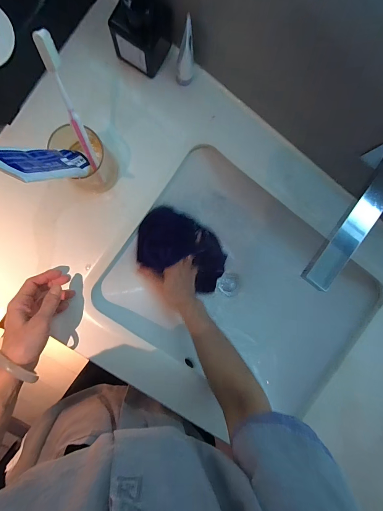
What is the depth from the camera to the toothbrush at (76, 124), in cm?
32.9
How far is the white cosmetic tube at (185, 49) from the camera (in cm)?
38.4
